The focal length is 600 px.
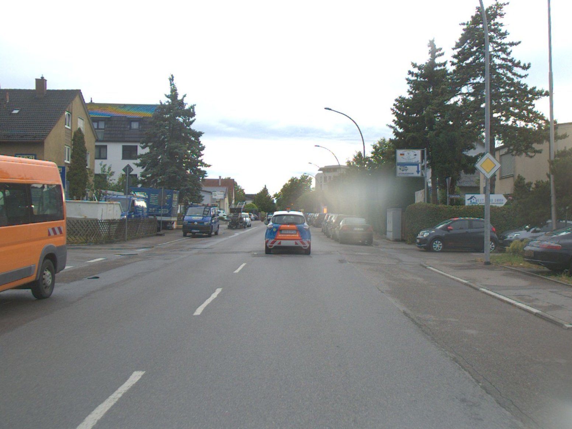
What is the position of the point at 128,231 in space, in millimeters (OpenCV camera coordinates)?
(-8381, 868, 32210)

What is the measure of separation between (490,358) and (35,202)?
8248 millimetres

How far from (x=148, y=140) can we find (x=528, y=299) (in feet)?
146

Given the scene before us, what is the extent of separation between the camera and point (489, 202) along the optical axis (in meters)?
29.4

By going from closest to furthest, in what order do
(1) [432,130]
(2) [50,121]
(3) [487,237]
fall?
(3) [487,237]
(1) [432,130]
(2) [50,121]

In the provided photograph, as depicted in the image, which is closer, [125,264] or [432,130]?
[125,264]

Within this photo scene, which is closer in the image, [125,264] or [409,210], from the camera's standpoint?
[125,264]

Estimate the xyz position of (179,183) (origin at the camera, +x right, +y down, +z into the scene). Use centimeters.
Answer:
(-887, -245, 5026)

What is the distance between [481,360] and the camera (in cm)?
638

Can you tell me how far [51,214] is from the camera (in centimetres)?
1140

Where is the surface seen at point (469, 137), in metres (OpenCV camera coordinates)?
(9.37, -3.76, 29.96)

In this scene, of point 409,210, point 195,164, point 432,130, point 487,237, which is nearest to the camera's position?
point 487,237

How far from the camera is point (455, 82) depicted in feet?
101

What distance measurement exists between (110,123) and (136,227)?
102 feet

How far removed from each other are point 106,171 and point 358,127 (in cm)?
2668

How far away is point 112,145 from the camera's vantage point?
6121cm

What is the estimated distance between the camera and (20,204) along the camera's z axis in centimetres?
1099

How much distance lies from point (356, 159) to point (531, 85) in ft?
71.6

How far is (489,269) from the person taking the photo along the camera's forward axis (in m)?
16.2

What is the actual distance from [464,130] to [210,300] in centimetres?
2267

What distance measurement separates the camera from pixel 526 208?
1862cm

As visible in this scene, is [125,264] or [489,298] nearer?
[489,298]

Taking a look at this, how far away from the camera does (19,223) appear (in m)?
9.99
